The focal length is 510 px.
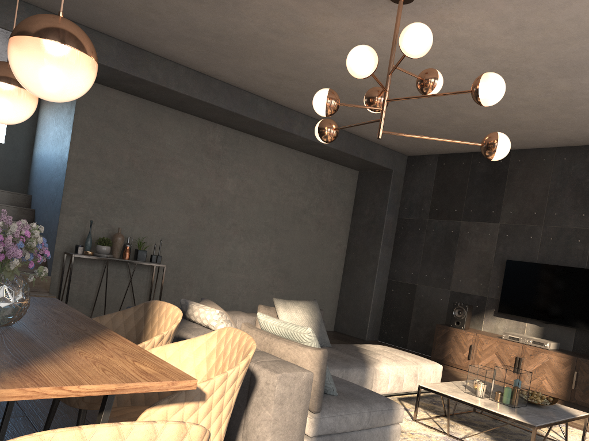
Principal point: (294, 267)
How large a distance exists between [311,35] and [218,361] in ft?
10.8

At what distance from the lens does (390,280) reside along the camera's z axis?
8.24 m

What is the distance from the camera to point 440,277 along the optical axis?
24.7ft

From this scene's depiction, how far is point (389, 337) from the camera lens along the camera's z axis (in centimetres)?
815

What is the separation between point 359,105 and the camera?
350 cm

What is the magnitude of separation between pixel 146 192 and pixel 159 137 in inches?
27.7

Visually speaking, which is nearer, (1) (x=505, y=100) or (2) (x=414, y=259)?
(1) (x=505, y=100)

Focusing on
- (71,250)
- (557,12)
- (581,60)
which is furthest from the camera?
(71,250)

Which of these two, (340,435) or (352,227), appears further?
(352,227)

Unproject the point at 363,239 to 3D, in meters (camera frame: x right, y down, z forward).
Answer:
(1.14, -0.45, 8.39)

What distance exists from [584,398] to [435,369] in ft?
6.15

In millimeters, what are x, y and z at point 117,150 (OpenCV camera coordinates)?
(-2088, -1370, 5976)

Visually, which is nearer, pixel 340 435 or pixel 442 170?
pixel 340 435

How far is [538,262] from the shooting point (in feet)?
21.3

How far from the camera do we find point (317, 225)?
816 cm

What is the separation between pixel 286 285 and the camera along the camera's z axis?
7892mm

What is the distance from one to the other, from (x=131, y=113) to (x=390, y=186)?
405 centimetres

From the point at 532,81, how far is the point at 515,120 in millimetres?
1180

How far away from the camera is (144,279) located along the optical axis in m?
6.38

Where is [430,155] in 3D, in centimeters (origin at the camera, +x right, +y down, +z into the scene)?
(212, -173, 791)

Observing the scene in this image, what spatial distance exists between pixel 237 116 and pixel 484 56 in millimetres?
3042

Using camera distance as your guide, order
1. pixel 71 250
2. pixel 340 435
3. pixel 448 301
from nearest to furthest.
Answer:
pixel 340 435
pixel 71 250
pixel 448 301

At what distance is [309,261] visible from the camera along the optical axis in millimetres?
8144
